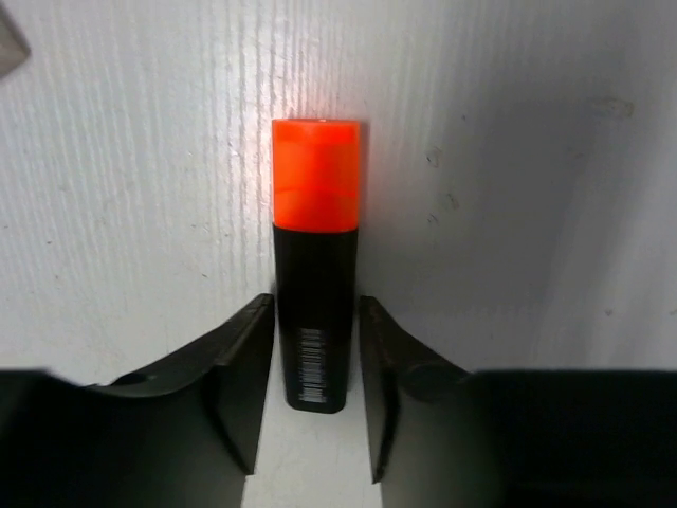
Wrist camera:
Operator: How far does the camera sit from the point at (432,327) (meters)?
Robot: It's about 0.150 m away.
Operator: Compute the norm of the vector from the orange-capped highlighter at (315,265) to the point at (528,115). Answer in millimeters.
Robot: About 78 mm, straight-line.
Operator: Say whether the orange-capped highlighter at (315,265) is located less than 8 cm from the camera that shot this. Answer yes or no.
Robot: No.
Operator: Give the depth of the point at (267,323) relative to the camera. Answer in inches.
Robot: I'd say 5.2 in.
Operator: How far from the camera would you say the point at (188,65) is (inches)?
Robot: Close to 5.1 in.
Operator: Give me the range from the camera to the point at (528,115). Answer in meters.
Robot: About 0.122 m.
